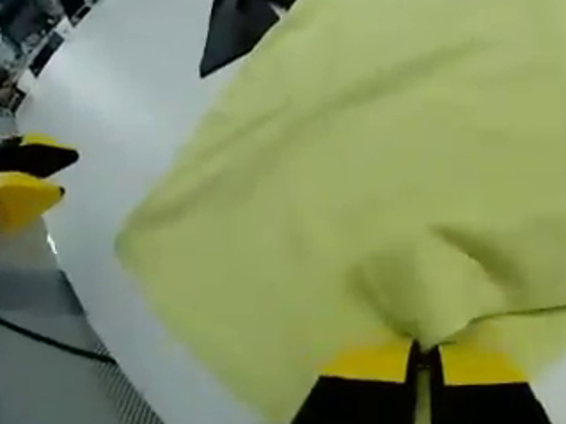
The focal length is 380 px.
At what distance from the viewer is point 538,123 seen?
0.131 metres

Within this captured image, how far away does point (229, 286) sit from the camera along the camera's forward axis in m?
0.187

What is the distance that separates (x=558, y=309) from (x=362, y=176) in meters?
0.104

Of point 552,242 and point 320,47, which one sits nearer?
point 552,242

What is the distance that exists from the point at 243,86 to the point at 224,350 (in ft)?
0.588

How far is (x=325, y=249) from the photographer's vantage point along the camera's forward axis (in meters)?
0.165

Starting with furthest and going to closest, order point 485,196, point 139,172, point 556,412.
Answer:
point 139,172 > point 485,196 > point 556,412

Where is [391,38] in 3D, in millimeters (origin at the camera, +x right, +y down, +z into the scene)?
(62, -107, 205)

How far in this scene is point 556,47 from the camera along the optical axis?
140 millimetres

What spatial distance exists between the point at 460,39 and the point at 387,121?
2.65 inches

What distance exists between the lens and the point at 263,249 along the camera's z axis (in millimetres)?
185

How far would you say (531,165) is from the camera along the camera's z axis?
0.415ft

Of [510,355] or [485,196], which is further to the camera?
[485,196]

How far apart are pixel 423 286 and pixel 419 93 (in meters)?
0.104

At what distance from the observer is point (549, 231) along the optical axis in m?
0.107

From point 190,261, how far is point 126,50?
0.444m

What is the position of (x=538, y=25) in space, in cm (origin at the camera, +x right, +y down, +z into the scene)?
(13.4, -10.4, 15.1)

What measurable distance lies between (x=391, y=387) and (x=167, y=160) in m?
0.235

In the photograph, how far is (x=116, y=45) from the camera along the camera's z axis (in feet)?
1.894

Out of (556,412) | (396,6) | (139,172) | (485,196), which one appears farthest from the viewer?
(139,172)

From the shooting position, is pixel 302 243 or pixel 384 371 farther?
pixel 302 243

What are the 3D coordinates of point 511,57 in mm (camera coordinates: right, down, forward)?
(113, -79, 152)

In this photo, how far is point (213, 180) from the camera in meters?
0.230
